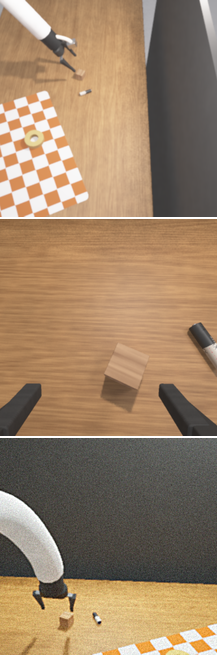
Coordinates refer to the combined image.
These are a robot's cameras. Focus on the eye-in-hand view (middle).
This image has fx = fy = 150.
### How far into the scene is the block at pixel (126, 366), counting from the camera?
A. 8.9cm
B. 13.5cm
B

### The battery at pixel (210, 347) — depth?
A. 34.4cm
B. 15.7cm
B

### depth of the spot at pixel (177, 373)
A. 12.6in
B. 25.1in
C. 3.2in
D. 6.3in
D

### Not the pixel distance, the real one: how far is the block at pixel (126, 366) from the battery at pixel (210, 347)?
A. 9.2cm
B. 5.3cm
A

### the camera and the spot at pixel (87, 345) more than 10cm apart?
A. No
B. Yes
B

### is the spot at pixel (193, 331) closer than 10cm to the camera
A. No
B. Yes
A

